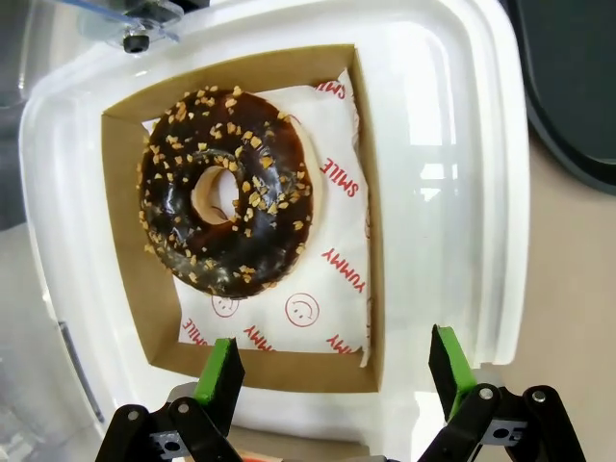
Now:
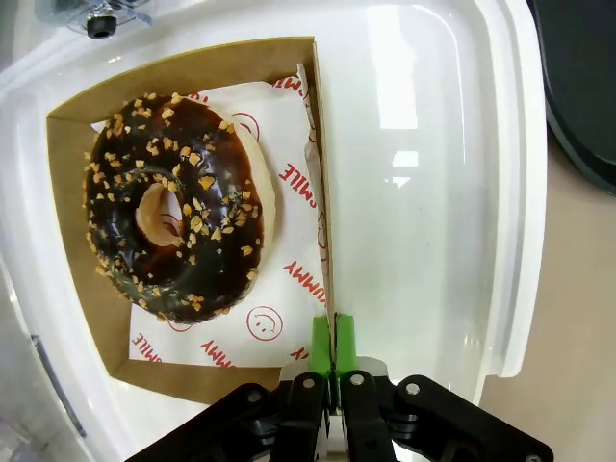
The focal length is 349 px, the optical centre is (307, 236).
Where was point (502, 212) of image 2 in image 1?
[489, 210]
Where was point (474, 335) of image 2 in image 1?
[468, 327]
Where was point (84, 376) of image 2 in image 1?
[106, 363]
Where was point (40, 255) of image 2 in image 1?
[73, 248]
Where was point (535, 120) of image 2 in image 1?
[516, 126]
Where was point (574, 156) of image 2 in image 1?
[561, 159]
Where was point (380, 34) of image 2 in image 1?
[379, 52]
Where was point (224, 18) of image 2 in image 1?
[244, 39]
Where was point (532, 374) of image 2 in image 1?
[529, 371]
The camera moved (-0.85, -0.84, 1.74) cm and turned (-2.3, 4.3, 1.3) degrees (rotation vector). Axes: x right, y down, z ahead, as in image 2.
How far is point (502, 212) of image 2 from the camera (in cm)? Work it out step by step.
Match in image 1: (489, 210)
Lens distortion: too large to triangulate
Estimated depth ≈ 11.5 cm
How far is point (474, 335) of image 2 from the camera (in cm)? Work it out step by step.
Match in image 1: (468, 327)
Lens distortion: too large to triangulate
Estimated depth ≈ 13.9 cm
